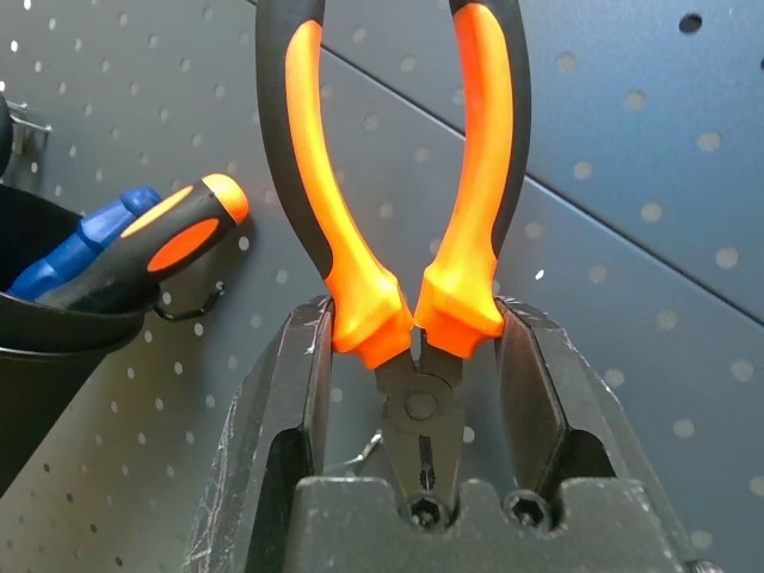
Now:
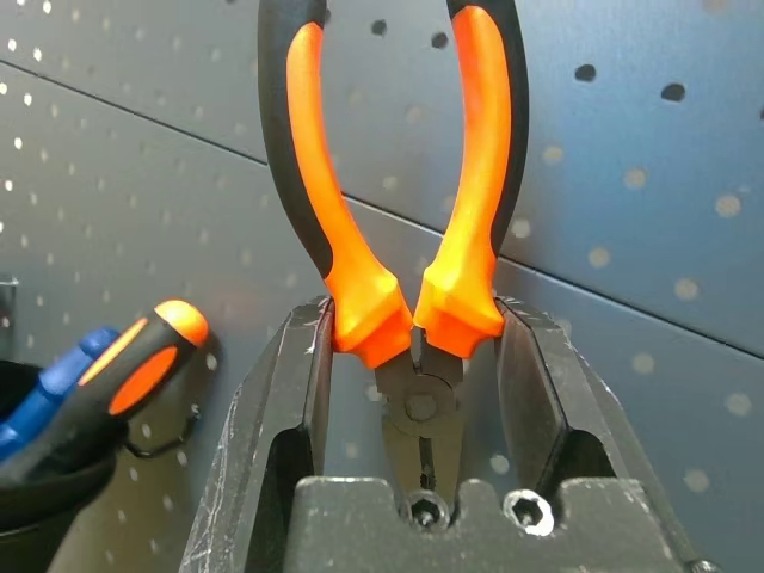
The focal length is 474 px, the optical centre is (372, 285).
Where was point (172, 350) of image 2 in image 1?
[214, 221]
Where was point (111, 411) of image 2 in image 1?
[149, 268]
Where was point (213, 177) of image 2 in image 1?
hidden
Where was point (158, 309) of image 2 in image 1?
[205, 180]
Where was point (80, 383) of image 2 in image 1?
[120, 236]
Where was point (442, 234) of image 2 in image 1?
hidden
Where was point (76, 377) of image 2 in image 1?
[117, 230]
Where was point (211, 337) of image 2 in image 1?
[249, 219]
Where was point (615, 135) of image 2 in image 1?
[701, 93]
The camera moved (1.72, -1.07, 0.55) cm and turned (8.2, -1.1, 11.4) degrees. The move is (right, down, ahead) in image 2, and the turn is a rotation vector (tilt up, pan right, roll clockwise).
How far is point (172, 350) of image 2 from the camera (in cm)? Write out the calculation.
In image 1: (214, 221)
Lens distortion: small
Without the rotation = (214, 221) rotated by (-8.2, 1.1, -11.4) degrees = (222, 320)
Parallax in x = 222 − 172 = 50 px
Pixels from centre = 222 − 372 = -150 px
Depth = (focal length × move right − pixels from centre × move ahead) / parallax = (474 × 1.72 − (-150) × 0.55) / 50 = (815.28 − (-82.5)) / 50 = 897.78 / 50 = 18.0 cm
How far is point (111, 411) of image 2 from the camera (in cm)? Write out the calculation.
In image 1: (149, 268)
Lens distortion: small
Without the rotation = (149, 268) rotated by (-8.2, 1.1, -11.4) degrees = (165, 379)
Parallax in x = 165 − 111 = 54 px
Pixels from centre = 165 − 372 = -207 px
Depth = (focal length × move right − pixels from centre × move ahead) / parallax = (474 × 1.72 − (-207) × 0.55) / 54 = (815.28 − (-113.85)) / 54 = 929.13 / 54 = 17.2 cm
